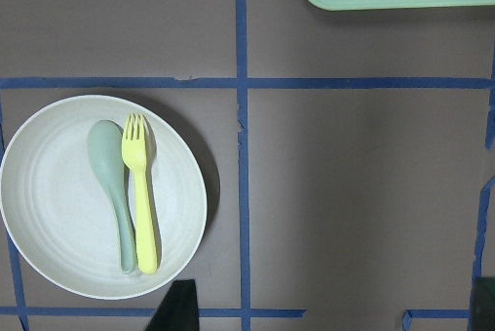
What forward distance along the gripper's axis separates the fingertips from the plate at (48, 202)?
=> Roughly 28.4 cm.
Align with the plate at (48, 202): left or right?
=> That's left.
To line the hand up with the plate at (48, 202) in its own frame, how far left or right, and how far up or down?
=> Shift 26.8 cm left and 4.5 cm down.
